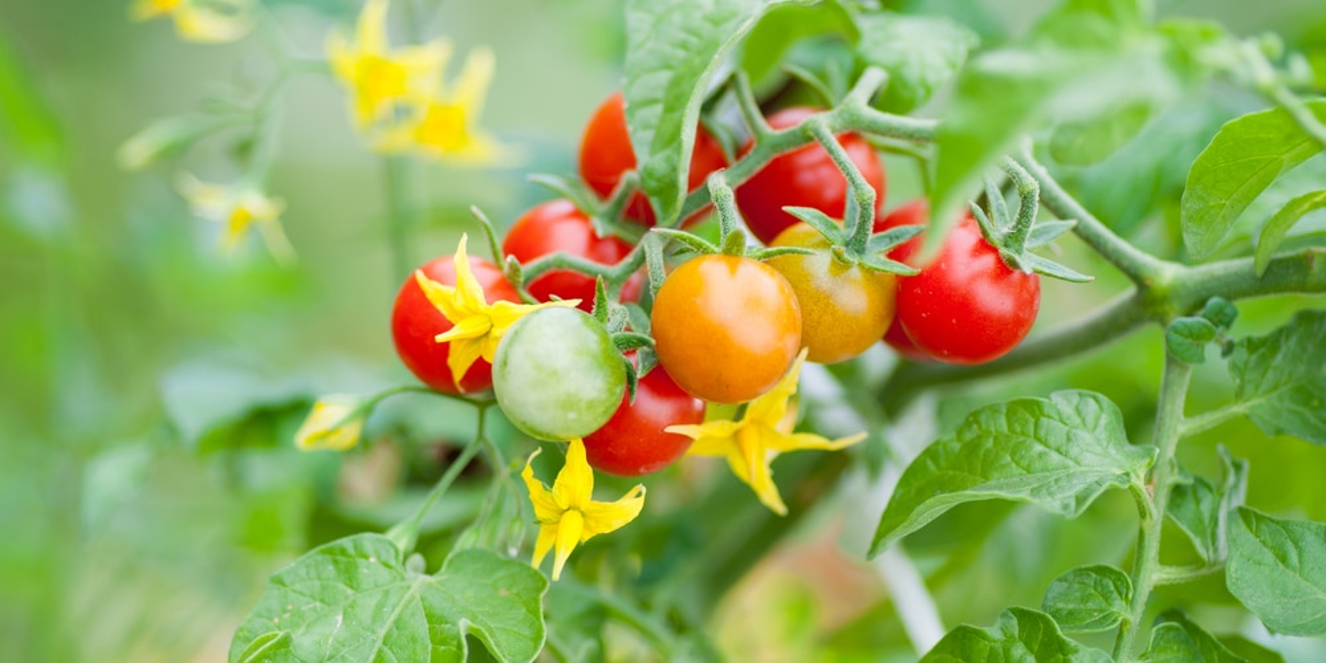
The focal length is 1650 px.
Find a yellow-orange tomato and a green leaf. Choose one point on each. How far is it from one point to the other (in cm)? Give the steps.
Yellow-orange tomato: pixel (725, 328), depth ~ 28.4 cm
Green leaf: pixel (1019, 460), depth ~ 31.0 cm
Gap across the image ~ 6.1 cm
Depth gap = 31.0 - 28.4 = 2.6 cm
Distance = sqrt(gap across the image**2 + depth gap**2) = sqrt(6.1**2 + 2.6**2) = 6.6 cm
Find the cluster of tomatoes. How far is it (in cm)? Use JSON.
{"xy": [711, 301], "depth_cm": 28.5}
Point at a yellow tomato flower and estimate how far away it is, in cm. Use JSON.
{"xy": [761, 436], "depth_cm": 32.3}
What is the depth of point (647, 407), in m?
0.307
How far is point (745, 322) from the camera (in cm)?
28.5
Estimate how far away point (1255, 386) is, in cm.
33.2
